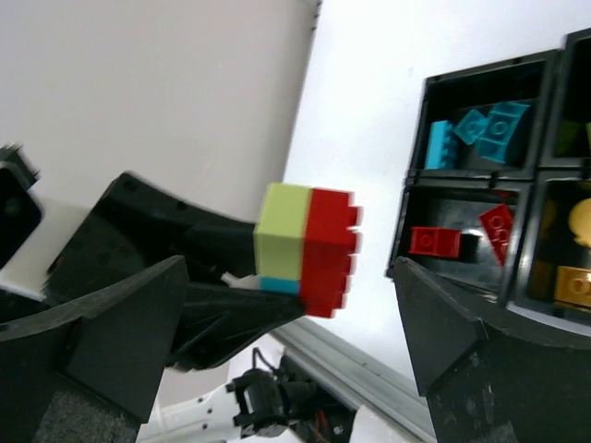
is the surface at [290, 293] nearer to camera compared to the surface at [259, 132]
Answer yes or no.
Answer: Yes
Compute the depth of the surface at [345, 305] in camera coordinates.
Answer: ~58.5 cm
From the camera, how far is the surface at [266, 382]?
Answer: ~53.4 cm
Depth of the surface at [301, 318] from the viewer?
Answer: ~67.7 cm
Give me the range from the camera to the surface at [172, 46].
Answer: ~70.5 cm
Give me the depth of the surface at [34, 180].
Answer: ~18.6 cm
